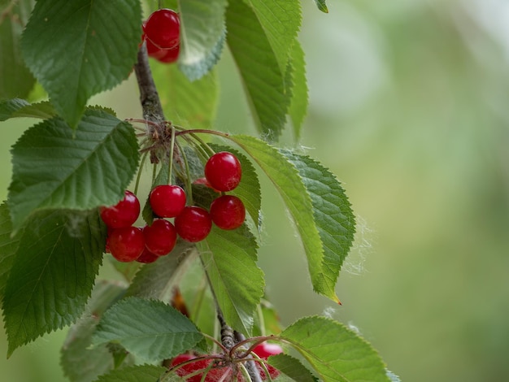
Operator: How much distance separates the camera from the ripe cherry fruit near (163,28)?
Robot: Approx. 55.6 cm.
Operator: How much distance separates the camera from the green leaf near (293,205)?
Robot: Approx. 52.8 cm.
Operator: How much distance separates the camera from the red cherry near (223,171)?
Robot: Approx. 54.0 cm.
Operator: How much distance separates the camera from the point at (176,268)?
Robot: Approx. 64.4 cm.
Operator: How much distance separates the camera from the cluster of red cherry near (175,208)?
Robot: Approx. 54.0 cm.
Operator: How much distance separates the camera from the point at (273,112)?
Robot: Approx. 65.2 cm.
